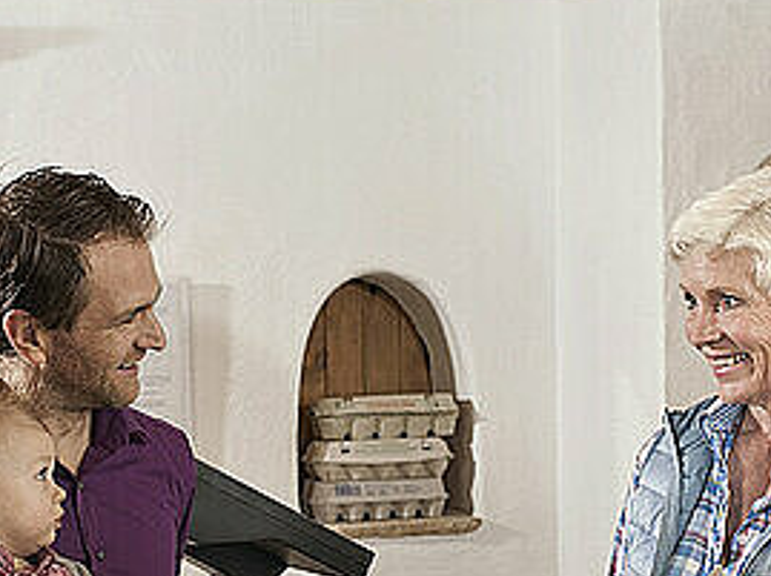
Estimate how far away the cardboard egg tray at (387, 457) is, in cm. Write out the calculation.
Edge pixels: (304, 462), (452, 457)
Physical span ≈ 32.2 cm
Span in the image = √((452 - 304)² + (462 - 457)²) = 148 px
Focal length ≈ 2060 px
Depth = focal length × physical span / span in the image = 2060 × 32.2 / 148 = 448.2 cm
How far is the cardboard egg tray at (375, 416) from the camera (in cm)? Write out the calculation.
Edge pixels: (309, 418), (459, 414)
Physical span ≈ 32.7 cm
Span in the image = √((459 - 309)² + (418 - 414)²) = 150 px
Depth = focal length × physical span / span in the image = 2060 × 32.7 / 150 = 449.1 cm
